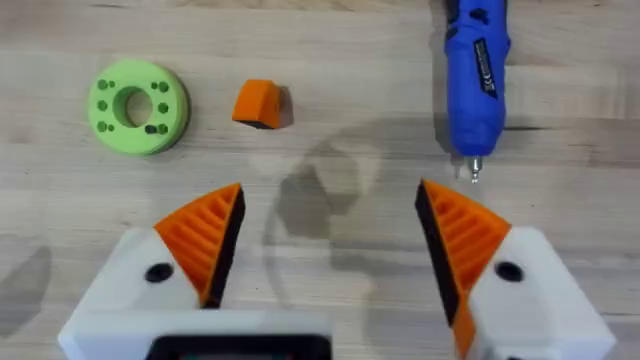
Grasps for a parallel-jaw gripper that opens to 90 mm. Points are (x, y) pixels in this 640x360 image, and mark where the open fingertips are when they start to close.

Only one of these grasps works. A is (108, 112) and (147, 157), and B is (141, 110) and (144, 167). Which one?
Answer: B

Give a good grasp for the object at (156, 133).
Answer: [[143, 107], [154, 53]]

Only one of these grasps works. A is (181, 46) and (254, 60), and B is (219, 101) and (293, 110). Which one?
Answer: B

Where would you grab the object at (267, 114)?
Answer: [[230, 100], [283, 102]]

